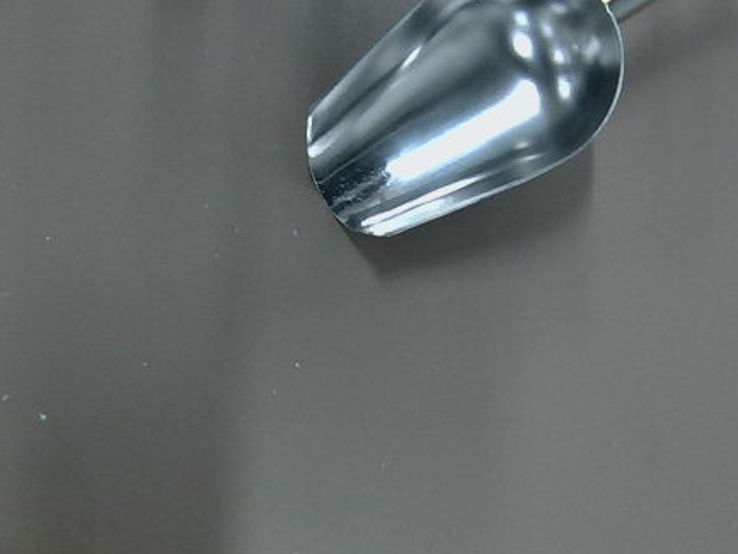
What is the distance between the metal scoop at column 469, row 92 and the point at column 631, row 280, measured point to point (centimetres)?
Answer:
Just about 11.9 centimetres.
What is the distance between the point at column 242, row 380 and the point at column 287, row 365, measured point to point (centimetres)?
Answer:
Just about 2.2 centimetres.
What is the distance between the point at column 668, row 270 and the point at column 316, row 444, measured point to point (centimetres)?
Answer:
Just about 18.9 centimetres.
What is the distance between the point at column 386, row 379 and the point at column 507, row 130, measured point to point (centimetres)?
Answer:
Just about 12.7 centimetres.
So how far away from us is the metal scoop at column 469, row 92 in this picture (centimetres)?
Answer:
Looks like 36.0 centimetres.
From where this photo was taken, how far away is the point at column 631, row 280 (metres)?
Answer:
It's about 0.379 metres away.
